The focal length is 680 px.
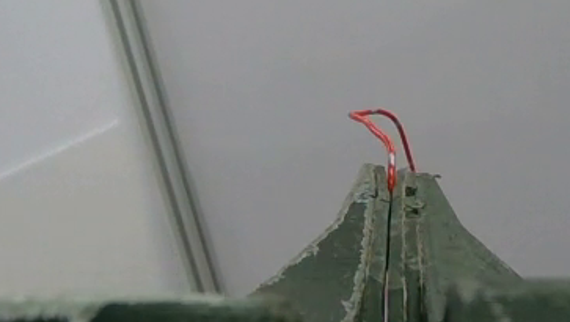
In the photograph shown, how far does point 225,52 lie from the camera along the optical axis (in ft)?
2.718

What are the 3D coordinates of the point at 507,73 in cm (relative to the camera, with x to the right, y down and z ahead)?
(23.8, -9.3, 69.4)

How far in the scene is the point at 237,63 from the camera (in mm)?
827

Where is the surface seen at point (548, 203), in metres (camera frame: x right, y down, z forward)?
(0.293, 0.049, 0.725)

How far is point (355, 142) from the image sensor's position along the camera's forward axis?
2.620 ft

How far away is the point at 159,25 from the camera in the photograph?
2.800 feet

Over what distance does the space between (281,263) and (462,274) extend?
82.6 centimetres

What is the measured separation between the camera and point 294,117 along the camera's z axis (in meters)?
0.821

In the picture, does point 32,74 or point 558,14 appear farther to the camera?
point 32,74

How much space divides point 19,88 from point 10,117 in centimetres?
3.1

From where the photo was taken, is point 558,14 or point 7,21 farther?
point 7,21

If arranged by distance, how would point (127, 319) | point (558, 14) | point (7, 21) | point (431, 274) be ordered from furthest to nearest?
point (7, 21) > point (558, 14) > point (431, 274) > point (127, 319)

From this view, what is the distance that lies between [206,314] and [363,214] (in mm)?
78

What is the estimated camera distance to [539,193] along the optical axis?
726 millimetres

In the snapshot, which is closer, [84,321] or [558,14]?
[84,321]

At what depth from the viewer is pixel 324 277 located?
3.45 inches

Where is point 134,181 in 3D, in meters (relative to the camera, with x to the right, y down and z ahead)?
(-0.174, 0.022, 0.860)

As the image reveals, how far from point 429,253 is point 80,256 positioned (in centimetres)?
73.3

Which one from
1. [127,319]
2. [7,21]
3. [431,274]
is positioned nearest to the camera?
[127,319]

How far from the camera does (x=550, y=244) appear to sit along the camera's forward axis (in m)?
0.740

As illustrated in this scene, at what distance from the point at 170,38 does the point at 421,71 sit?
315mm

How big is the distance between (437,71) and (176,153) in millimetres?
352

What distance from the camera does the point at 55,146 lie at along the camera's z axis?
76.1 cm
